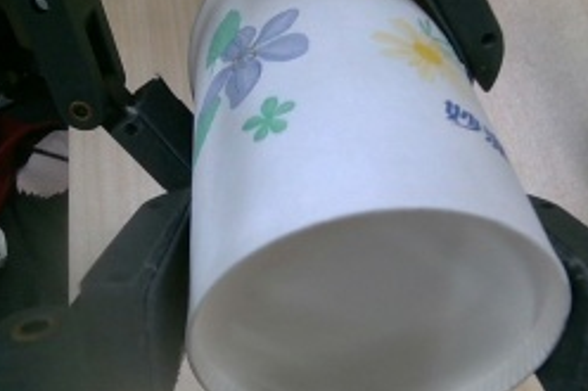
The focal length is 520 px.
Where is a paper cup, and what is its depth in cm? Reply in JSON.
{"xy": [380, 297], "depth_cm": 6.2}
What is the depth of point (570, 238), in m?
0.075
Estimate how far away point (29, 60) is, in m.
0.108
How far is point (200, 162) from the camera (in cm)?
7.8
